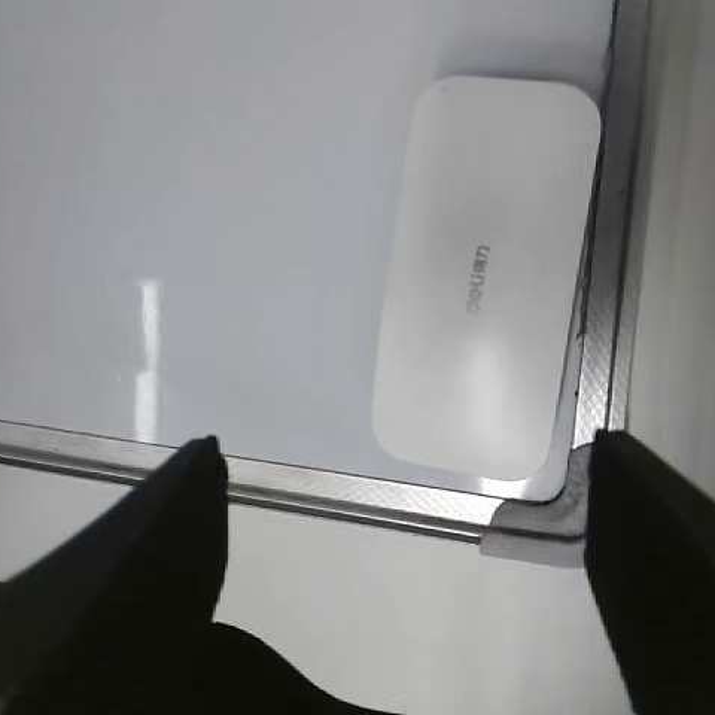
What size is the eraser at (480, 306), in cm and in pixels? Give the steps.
True size ≈ 13.6 cm
Edge pixels: (463, 473), (505, 79)
Apparent size = √((505 − 463)² + (473 − 79)²) = 396 px
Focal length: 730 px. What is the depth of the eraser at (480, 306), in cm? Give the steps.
Depth = focal length × true size ÷ apparent size = 730 × 13.6 ÷ 396 = 25.1 cm
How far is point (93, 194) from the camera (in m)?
0.32
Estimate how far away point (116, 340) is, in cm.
31.8
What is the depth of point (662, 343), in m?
0.27
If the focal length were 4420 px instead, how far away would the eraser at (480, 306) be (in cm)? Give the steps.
Depth = focal length × true size ÷ apparent size = 4420 × 13.6 ÷ 396 = 151.8 cm
